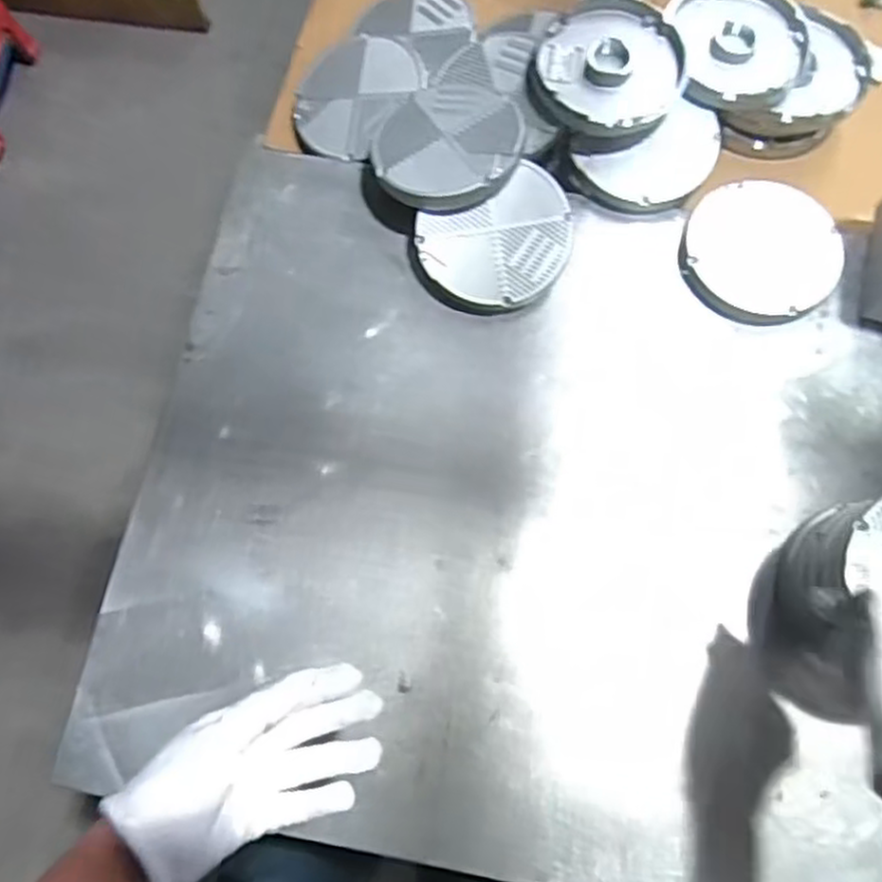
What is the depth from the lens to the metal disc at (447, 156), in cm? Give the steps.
Opposite edges: (370, 149), (522, 149)
Physical size parallel to the image plane ≈ 14.2 cm
Size in pixels = 522 − 370 = 152 px
Focal length ≈ 750 px
Depth = focal length × physical size ÷ size in pixels = 750 × 14.2 ÷ 152 = 70.1 cm
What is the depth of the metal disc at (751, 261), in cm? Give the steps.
Opposite edges: (678, 252), (844, 252)
Physical size parallel to the image plane ≈ 15.5 cm
Size in pixels = 844 − 678 = 166 px
Depth = focal length × physical size ÷ size in pixels = 750 × 15.5 ÷ 166 = 70.0 cm
